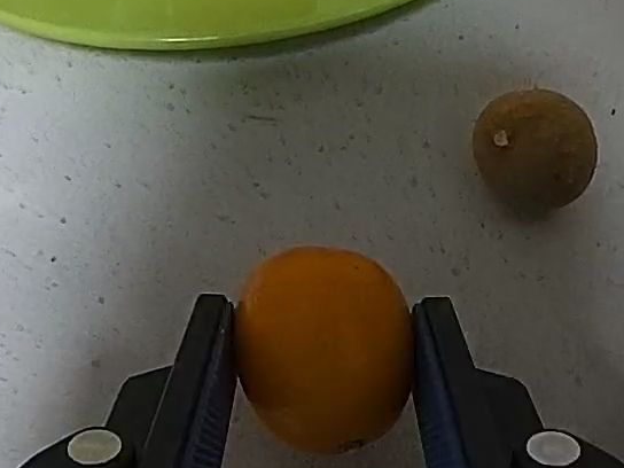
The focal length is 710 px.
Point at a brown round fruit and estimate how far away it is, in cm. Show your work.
Position in the image: (535, 154)
Edge pixels: (511, 91), (560, 208)
Apparent size = √((560 - 511)² + (208 - 91)²) = 127 px
Physical size ≈ 2.8 cm
Depth = focal length × physical size / apparent size = 710 × 2.8 / 127 = 15.7 cm
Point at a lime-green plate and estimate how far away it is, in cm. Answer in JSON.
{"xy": [217, 20], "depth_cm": 16.8}
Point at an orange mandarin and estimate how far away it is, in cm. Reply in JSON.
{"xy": [326, 349], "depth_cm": 10.3}
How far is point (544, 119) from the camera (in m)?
0.150
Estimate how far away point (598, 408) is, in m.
0.136
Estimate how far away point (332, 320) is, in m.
0.105
